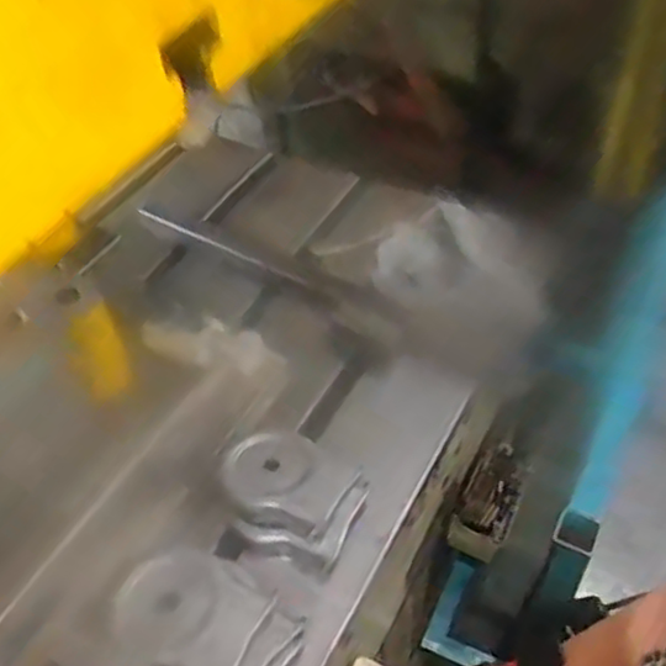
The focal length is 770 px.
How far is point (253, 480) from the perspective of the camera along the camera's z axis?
69.9cm

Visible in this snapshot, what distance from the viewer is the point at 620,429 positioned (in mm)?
1232

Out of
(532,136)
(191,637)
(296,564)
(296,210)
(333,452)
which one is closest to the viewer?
(191,637)

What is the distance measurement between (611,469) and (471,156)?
0.601m

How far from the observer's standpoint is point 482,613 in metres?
1.860

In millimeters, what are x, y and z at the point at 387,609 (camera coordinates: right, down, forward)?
(61, 305, 842)

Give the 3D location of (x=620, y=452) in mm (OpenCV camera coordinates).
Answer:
(473, 195, 1239)

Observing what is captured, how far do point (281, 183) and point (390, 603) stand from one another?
0.668m

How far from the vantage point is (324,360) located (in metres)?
0.899

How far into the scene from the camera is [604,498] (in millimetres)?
1268

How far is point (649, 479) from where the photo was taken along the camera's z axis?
124.8 cm

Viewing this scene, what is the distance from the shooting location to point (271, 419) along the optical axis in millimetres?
890

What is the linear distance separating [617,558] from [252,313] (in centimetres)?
65.8

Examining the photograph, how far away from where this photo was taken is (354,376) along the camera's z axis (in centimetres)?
90.0

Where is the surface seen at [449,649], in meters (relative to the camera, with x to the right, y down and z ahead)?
(0.159, 0.432, 1.039)

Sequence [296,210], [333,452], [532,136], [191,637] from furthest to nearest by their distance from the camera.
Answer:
[296,210] → [532,136] → [333,452] → [191,637]

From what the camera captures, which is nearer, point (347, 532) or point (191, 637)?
point (191, 637)

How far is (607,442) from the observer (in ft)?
4.060

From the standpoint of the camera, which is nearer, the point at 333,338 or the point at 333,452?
the point at 333,452

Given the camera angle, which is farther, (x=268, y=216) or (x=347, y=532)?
(x=268, y=216)

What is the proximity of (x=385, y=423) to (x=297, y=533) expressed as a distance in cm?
24.7

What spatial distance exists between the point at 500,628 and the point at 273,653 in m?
1.440

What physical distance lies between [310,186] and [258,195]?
8.8 centimetres
